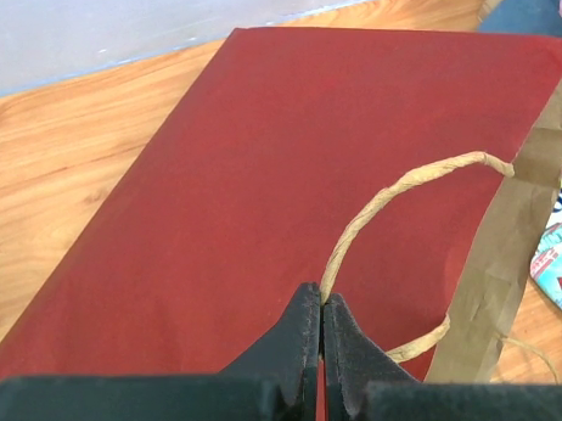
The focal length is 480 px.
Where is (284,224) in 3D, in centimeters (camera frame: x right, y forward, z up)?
(0.2, 23.7, -0.7)

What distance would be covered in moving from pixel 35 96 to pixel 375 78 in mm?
356

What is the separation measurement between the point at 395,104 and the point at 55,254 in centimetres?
32.5

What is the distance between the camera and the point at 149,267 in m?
0.256

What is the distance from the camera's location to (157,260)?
0.841 ft

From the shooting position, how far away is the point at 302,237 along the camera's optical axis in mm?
227

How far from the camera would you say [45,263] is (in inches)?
16.82

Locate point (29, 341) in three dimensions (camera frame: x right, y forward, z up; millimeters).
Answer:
(-139, 271, -73)

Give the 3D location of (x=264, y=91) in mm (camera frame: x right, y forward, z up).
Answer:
(-10, 316, 77)

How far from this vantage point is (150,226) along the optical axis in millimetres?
275

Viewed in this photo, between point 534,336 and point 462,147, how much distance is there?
0.291 meters

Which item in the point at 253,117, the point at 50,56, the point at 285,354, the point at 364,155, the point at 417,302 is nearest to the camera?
the point at 285,354

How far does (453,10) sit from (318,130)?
1.274 ft

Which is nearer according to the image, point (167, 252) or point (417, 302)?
point (417, 302)

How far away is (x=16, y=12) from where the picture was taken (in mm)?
412

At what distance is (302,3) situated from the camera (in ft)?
1.705

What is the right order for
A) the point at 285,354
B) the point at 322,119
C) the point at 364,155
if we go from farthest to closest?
the point at 322,119, the point at 364,155, the point at 285,354

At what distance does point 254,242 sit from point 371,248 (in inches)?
2.64

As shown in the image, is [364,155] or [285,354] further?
[364,155]

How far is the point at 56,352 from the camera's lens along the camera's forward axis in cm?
25.6

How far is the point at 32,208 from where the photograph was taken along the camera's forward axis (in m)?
0.445

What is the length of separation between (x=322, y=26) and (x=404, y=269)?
0.421 m

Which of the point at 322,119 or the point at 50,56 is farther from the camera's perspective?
the point at 50,56
